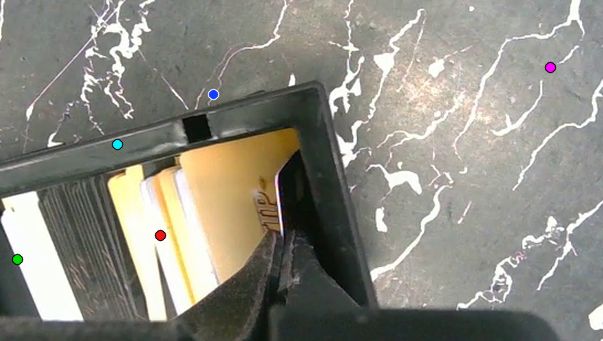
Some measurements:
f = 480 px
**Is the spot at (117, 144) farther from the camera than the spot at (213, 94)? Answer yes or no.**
no

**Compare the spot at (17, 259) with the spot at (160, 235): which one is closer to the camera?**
the spot at (160, 235)

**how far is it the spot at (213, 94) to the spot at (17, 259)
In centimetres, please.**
11.6 centimeters

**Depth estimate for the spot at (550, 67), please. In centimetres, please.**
19.1 centimeters

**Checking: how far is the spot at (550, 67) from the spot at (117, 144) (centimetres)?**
16.7 centimeters

